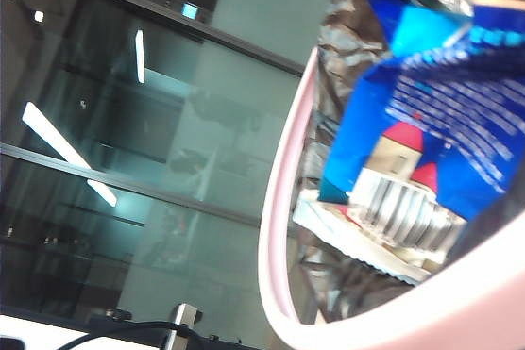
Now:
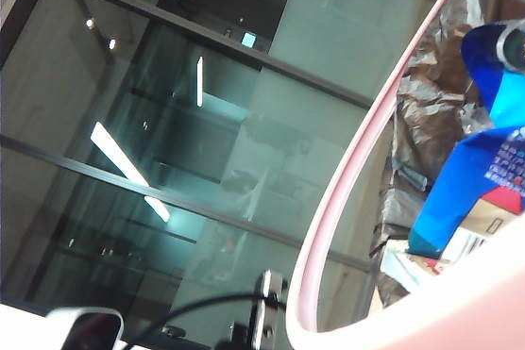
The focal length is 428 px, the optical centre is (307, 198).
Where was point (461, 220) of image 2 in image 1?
[365, 160]
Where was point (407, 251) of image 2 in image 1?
[318, 199]
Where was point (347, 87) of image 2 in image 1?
[295, 60]
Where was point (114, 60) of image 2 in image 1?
[43, 34]
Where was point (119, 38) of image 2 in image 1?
[46, 9]
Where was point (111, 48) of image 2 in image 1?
[39, 21]
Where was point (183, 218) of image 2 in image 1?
[131, 201]
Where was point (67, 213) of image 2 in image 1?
[3, 201]
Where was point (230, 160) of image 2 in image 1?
[178, 139]
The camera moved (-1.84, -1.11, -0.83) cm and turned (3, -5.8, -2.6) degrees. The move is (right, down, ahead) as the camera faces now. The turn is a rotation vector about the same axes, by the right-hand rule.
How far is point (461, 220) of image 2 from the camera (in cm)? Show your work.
In image 1: (365, 160)
Lens distortion: small
Without the rotation = (365, 160) rotated by (-3, 5.8, 2.6) degrees = (411, 186)
Parallax in x = 411 - 461 = -50 px
Pixels from centre = 411 - 307 = 104 px
Depth = (focal length * move right - pixels from centre * move ahead) / parallax = (428 * (-1.84) - 104 * (-0.83)) / (-50) = (-787.52 - (-86.32)) / (-50) = -701.2 / (-50) = 14.0 cm
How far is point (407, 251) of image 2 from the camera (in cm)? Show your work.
In image 1: (318, 199)
Lens distortion: small
Without the rotation = (318, 199) rotated by (-3, 5.8, 2.6) degrees = (361, 223)
Parallax in x = 361 - 407 = -46 px
Pixels from centre = 361 - 307 = 54 px
Depth = (focal length * move right - pixels from centre * move ahead) / parallax = (428 * (-1.84) - 54 * (-0.83)) / (-46) = (-787.52 - (-44.82)) / (-46) = -742.7 / (-46) = 16.1 cm
